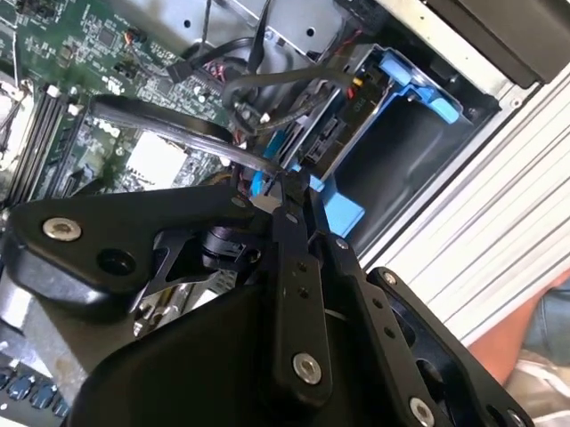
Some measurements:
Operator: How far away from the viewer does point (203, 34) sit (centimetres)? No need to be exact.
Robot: 30 cm.
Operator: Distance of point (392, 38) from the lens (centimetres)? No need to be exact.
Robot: 17 cm.
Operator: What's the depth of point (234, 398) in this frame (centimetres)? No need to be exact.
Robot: 6 cm.
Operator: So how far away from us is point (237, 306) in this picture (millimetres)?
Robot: 80 mm.
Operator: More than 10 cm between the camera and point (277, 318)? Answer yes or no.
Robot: No.
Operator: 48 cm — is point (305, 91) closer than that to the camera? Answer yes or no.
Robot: Yes.
